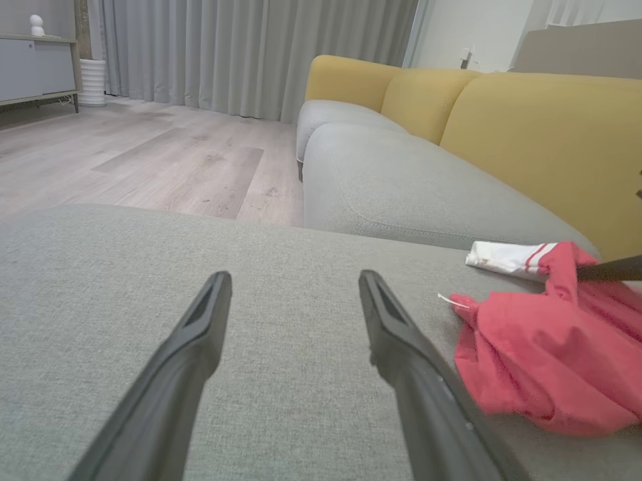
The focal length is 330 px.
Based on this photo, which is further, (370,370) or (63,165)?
(63,165)

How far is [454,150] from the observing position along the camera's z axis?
1.451 m

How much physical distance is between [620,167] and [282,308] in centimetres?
84.9

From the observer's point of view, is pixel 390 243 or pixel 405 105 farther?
pixel 405 105

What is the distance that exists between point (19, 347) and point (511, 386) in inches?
12.60

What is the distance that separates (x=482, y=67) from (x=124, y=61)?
10.257 ft

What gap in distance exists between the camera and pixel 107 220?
0.346m

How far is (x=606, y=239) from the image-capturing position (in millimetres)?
733

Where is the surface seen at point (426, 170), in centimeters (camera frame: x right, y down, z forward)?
(26.3, -17.4, 84.9)

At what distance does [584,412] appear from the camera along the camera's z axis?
0.197 m

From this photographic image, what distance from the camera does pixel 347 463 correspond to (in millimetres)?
171

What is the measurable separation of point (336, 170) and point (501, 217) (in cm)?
38.2

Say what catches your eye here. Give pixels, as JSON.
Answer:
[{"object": "garment", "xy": [567, 354]}]

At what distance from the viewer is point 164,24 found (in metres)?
2.957

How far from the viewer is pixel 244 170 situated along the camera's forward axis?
5.810 ft

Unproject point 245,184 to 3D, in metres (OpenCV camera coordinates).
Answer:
(-0.369, -0.274, 1.584)

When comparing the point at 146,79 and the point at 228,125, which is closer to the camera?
the point at 228,125

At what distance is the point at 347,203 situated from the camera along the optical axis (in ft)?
2.156
